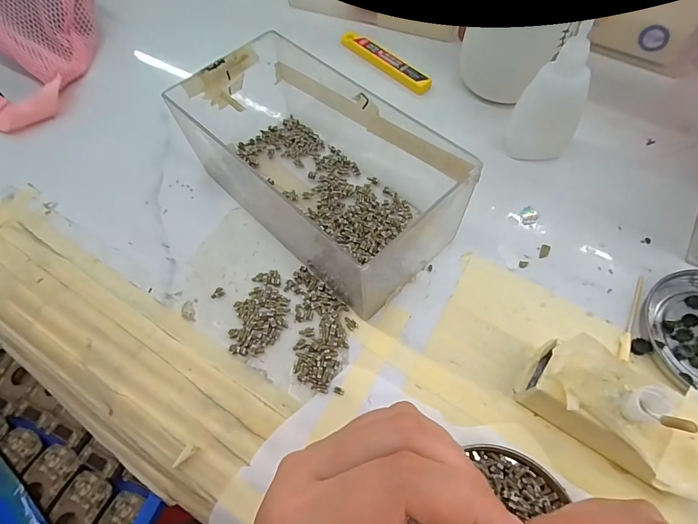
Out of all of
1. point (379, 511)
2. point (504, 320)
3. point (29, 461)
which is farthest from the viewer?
point (29, 461)

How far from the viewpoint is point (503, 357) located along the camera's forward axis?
229mm

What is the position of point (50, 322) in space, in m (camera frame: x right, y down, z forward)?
(-0.183, 0.037, 0.248)

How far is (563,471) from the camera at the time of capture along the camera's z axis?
0.650 ft

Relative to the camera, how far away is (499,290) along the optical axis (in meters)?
0.25

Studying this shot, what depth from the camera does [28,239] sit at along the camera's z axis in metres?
0.29

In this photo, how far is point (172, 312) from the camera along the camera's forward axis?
255 millimetres

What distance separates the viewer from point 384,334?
240mm

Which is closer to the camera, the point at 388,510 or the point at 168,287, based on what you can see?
the point at 388,510

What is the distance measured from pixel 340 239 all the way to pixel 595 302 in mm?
160

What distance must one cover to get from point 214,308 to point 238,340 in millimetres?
29

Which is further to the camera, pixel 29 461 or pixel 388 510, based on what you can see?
pixel 29 461

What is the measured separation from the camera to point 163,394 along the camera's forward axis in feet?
0.73

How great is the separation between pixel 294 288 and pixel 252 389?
0.07 meters

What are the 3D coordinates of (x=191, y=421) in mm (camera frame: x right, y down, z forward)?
(-83, 84, 213)

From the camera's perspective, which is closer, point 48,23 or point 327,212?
point 327,212

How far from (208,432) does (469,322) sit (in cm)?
15.7

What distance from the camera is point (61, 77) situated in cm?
35.5

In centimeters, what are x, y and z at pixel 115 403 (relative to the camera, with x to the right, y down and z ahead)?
(-12.9, 7.8, 22.3)

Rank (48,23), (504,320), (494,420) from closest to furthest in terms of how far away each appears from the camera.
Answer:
(494,420), (504,320), (48,23)

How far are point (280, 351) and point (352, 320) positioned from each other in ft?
0.15

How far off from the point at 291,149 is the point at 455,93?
0.15 metres

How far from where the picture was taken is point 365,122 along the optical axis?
0.26 metres
